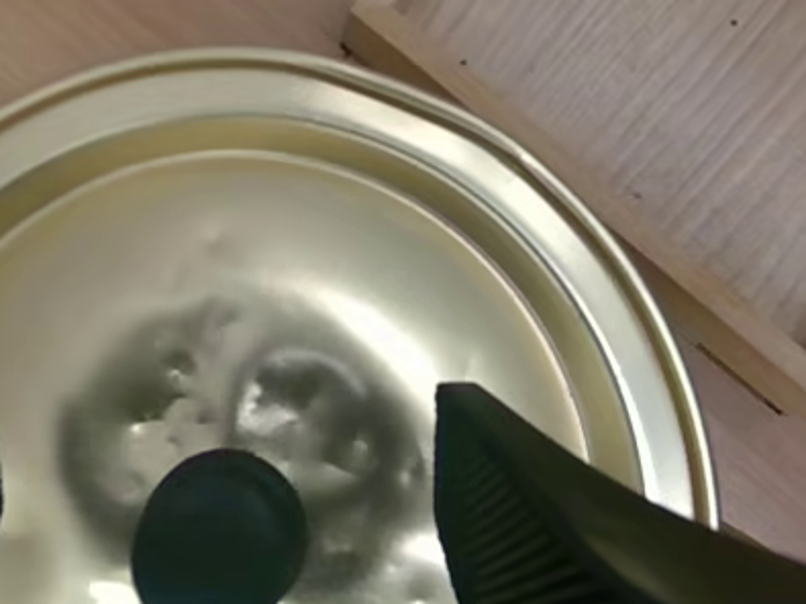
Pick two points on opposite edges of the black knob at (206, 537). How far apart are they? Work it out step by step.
Real span: about 2.4 cm
Edge pixels: (151, 493), (281, 598)
Apparent span = sqrt((281 - 151)^2 + (598 - 493)^2) = 167 px
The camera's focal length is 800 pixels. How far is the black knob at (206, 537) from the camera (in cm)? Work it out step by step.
Depth = focal length * real span / apparent span = 800 * 2.4 / 167 = 11.5 cm
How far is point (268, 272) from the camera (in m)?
0.146
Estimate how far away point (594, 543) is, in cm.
7.0
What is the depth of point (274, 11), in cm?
22.8
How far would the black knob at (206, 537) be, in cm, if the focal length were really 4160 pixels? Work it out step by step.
Depth = focal length * real span / apparent span = 4160 * 2.4 / 167 = 59.8 cm
